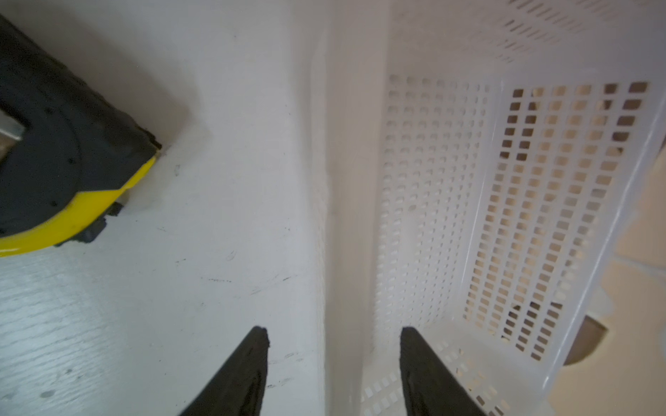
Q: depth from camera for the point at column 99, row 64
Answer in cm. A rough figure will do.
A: 10 cm
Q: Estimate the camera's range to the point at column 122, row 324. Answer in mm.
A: 136 mm
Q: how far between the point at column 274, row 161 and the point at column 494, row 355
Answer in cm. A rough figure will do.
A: 32 cm
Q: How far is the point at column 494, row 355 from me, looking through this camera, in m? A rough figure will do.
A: 0.27 m
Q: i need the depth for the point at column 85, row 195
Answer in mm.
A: 88 mm
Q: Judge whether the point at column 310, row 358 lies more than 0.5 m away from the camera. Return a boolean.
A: false
